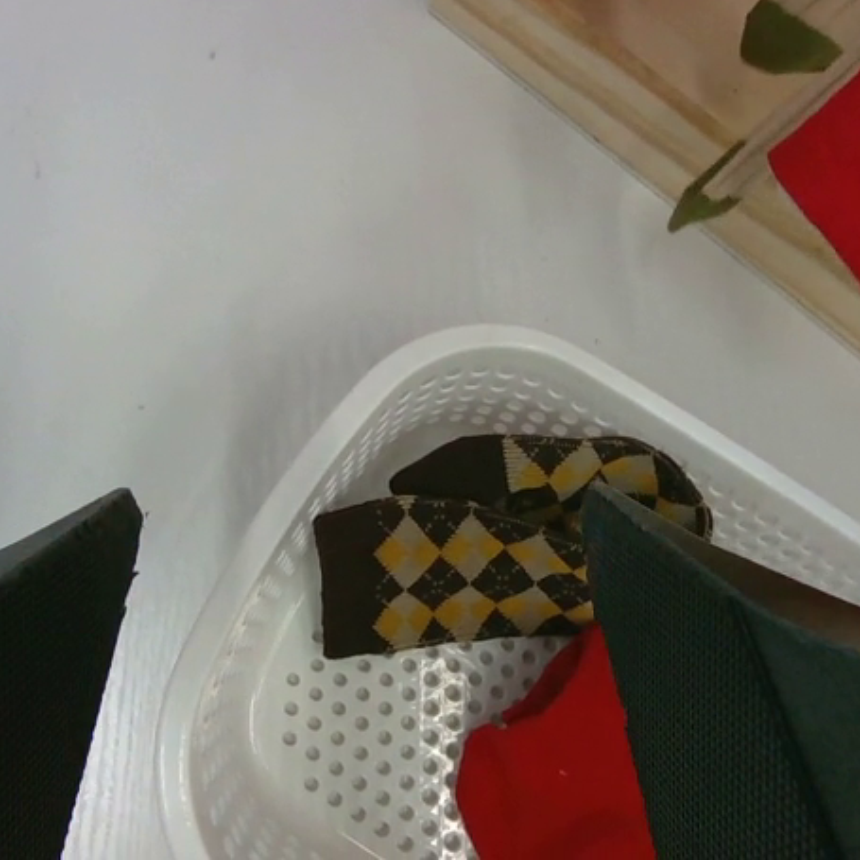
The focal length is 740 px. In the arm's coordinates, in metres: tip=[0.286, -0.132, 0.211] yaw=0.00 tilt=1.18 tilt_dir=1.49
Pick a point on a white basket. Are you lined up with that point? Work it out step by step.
White basket: at (295, 755)
Where the gripper would land if lowered straight down: (287, 568)
Gap right in the image ≈ 0.009 m
Gap up in the image ≈ -0.075 m
Image right, in the arm's axes = (cos(yaw), sin(yaw)) = (cos(0.00), sin(0.00)) = (1.000, 0.000)
Image up, in the arm's axes = (-sin(yaw), cos(yaw)) = (0.000, 1.000)
Move = gap right × image right + gap up × image up = 0.009 × (1.000, 0.000) + (-0.075) × (0.000, 1.000) = (0.009, -0.075) m
Target = tip + move = (0.286, -0.132) + (0.009, -0.075) = (0.295, -0.207) m
Length of the move = √(0.009² + (-0.075)²) = 0.076 m
Lined up (within 0.02 m)? 0.076 ≥ 0.02, so no
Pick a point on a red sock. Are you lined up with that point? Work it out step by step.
Red sock: at (547, 783)
Where the gripper would land if lowered straight down: (287, 568)
Gap right in the image ≈ 0.108 m
Gap up in the image ≈ -0.085 m
Image right, in the arm's axes = (cos(yaw), sin(yaw)) = (cos(0.00), sin(0.00)) = (1.000, 0.000)
Image up, in the arm's axes = (-sin(yaw), cos(yaw)) = (0.000, 1.000)
Move = gap right × image right + gap up × image up = 0.108 × (1.000, 0.000) + (-0.085) × (0.000, 1.000) = (0.108, -0.085) m
Target = tip + move = (0.286, -0.132) + (0.108, -0.085) = (0.394, -0.217) m
Length of the move = √(0.108² + (-0.085)²) = 0.137 m
Lined up (within 0.02 m)? 0.137 ≥ 0.02, so no
